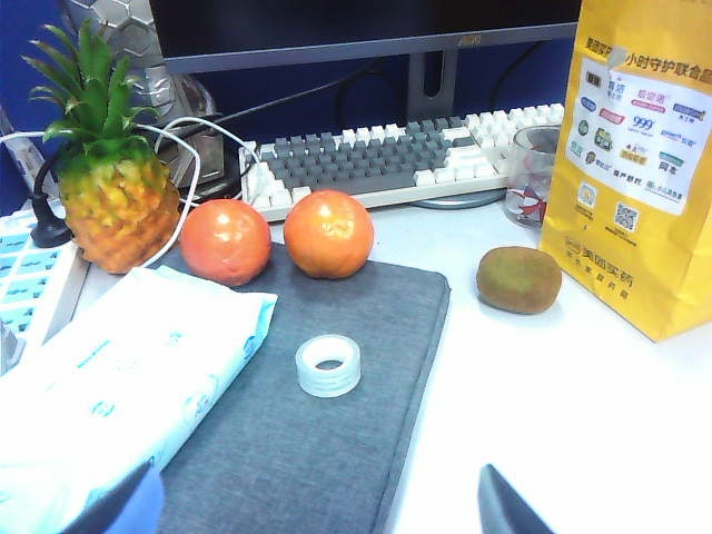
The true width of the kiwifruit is 7.0 centimetres.
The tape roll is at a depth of 37.5 centimetres.
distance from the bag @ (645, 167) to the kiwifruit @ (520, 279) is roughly 12.5 centimetres
